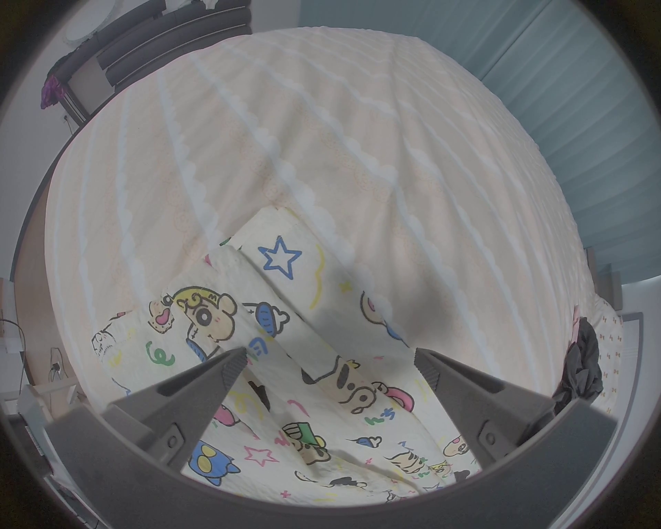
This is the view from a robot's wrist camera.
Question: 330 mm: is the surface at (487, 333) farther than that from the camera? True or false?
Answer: False.

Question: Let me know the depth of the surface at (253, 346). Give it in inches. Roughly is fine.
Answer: 3 in.

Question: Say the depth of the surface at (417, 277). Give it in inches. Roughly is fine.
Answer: 6 in.

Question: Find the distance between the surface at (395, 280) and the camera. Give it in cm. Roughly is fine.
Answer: 14 cm.

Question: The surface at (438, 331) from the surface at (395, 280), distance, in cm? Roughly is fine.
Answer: 7 cm.

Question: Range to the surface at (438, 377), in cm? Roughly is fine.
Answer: 7 cm.

